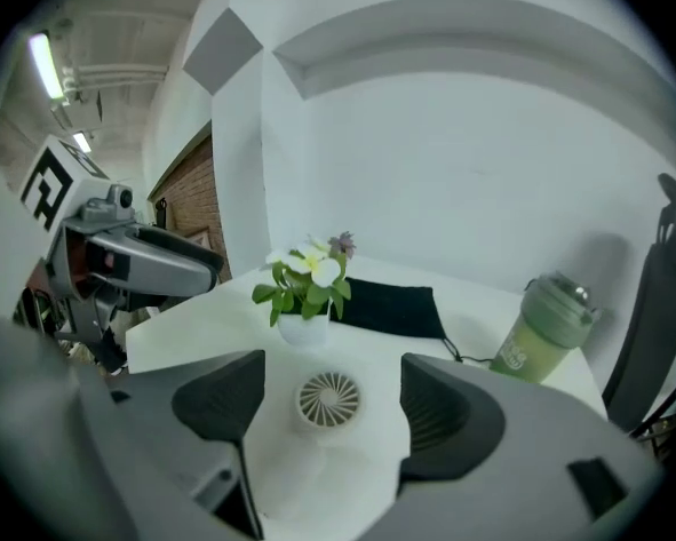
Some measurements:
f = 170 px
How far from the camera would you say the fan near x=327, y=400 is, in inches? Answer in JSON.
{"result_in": 5.2}
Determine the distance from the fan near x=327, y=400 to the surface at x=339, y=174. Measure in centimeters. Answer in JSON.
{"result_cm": 60.8}
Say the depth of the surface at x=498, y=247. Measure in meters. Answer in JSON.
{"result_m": 0.380}
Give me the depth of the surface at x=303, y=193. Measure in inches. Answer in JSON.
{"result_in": 24.9}
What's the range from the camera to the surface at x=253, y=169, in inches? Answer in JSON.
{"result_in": 19.2}
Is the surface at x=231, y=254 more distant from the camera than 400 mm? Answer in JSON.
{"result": true}
